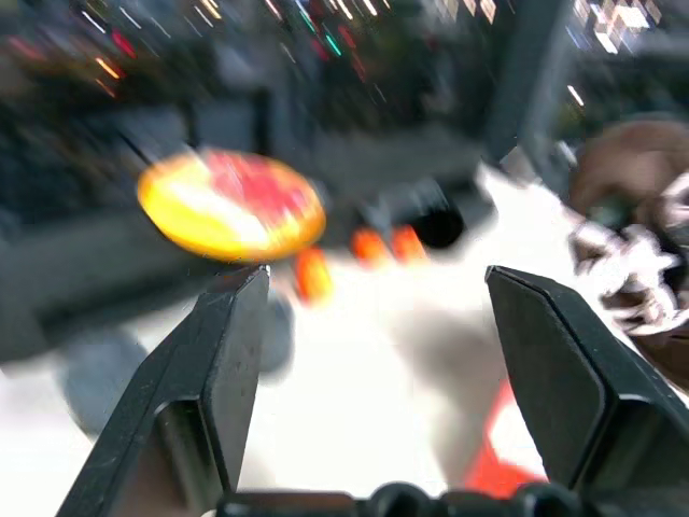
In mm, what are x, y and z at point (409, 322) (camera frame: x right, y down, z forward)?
(73, 72, 480)

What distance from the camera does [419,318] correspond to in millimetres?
488

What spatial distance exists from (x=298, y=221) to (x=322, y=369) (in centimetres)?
15.6

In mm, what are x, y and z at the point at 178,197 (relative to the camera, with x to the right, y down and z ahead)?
(-167, -61, 425)

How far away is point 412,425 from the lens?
1.213ft

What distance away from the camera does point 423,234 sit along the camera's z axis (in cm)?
60.6

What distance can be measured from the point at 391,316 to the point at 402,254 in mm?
117

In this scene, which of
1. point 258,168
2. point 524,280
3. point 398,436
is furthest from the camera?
point 258,168

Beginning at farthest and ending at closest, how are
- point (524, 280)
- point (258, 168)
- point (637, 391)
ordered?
point (258, 168) > point (524, 280) > point (637, 391)

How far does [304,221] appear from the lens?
1.507 ft

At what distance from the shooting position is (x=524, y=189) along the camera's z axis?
31.59 inches

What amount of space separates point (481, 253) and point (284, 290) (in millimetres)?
289

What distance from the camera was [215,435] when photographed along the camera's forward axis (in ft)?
0.210

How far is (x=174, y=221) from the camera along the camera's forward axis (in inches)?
15.95

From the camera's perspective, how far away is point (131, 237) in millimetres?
417

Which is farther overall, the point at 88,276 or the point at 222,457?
the point at 88,276

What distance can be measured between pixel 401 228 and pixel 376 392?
0.847 feet

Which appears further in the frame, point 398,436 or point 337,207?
point 337,207

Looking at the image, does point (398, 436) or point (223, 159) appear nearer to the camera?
point (398, 436)

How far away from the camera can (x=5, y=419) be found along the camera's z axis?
0.343 m

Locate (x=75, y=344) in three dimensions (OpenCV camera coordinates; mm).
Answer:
(-228, 73, 356)

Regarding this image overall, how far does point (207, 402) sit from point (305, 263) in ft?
1.472
